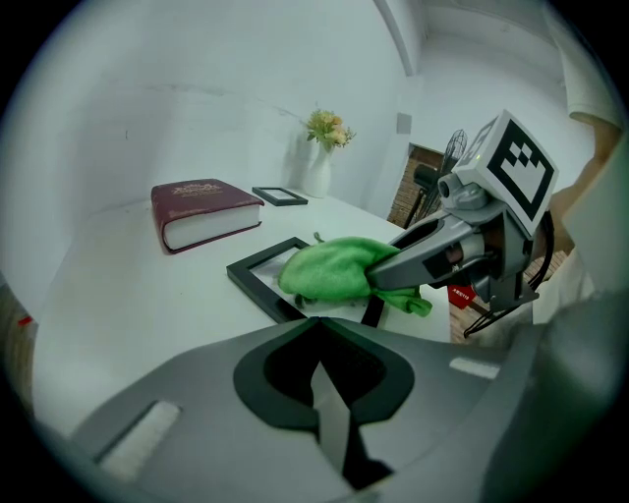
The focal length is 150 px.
### In this picture, how far from the camera is the spot at pixel (348, 251)? Answer in a sentence.
From the lens, the spot at pixel (348, 251) is about 134 millimetres away.

### From where the camera stands, is the spot at pixel (344, 289) or the spot at pixel (281, 238) closer? Answer in a sentence.
In the comparison between the spot at pixel (344, 289) and the spot at pixel (281, 238), the closer to the camera is the spot at pixel (344, 289).

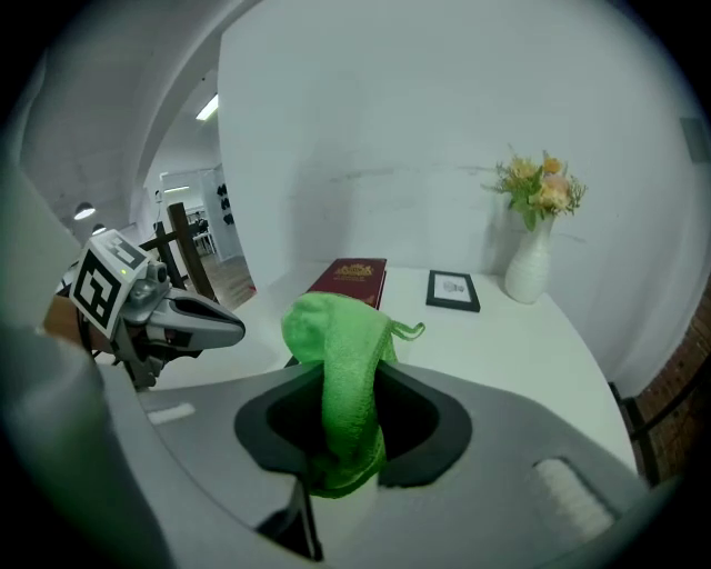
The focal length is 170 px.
### In this picture, how far from the camera is the spot at pixel (427, 225)? Answer in a sentence.
From the lens, the spot at pixel (427, 225) is about 443 millimetres away.

### From where the camera stands, is the spot at pixel (429, 378) or the spot at pixel (350, 315) closer? Answer in a sentence.
In the comparison between the spot at pixel (429, 378) and the spot at pixel (350, 315), the closer to the camera is the spot at pixel (429, 378).

